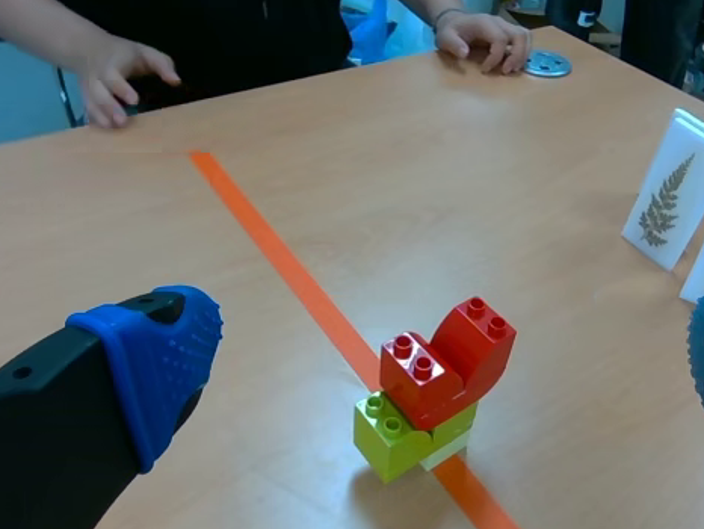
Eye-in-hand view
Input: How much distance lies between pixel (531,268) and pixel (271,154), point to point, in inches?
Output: About 10.1 inches apart.
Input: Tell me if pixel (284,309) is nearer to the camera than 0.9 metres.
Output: yes
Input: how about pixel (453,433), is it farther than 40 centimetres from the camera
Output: no
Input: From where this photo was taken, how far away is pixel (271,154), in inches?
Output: Approximately 21.9 inches.
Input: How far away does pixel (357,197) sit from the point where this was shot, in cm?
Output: It's about 51.2 centimetres away.
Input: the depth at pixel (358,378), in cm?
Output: Close to 38.1 centimetres.
